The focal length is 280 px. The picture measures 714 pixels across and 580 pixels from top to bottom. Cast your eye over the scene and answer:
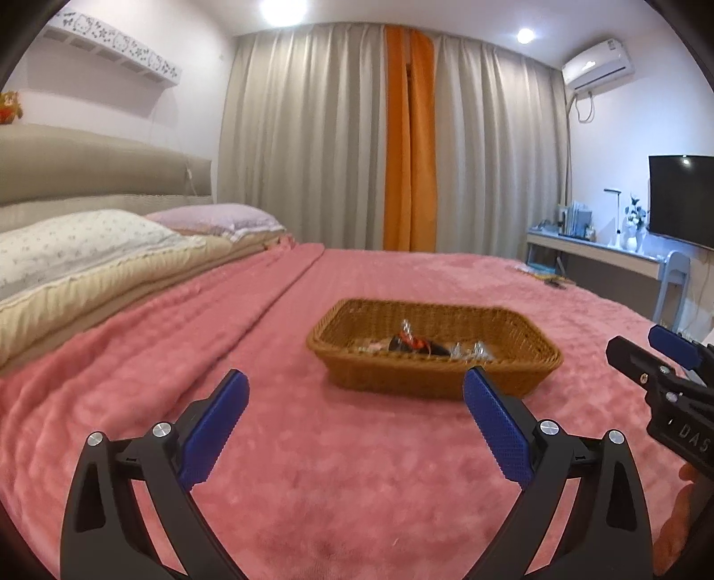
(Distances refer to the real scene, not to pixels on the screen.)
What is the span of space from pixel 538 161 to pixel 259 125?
2422mm

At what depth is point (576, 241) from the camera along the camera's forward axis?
1364 mm

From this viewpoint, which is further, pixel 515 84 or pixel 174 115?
pixel 515 84

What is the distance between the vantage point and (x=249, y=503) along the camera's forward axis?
0.142 meters

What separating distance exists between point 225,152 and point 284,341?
2193 mm

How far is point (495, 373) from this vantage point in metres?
0.239

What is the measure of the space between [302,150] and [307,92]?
0.539 metres

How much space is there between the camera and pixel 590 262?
1564 mm

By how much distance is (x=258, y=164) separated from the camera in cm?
191.6

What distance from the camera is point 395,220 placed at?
6.662 feet

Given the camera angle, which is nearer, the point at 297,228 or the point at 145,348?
the point at 145,348

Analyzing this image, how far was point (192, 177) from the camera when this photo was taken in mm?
1292

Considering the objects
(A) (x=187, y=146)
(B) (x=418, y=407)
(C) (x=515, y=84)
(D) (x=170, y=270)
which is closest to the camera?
(B) (x=418, y=407)

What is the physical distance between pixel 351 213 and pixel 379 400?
1.883 m

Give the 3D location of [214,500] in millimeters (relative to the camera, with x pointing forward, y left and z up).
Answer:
(136, 102, -147)

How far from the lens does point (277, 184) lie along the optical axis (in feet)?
6.448

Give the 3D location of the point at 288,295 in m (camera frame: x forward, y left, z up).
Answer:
(0.634, 0.161, 0.001)
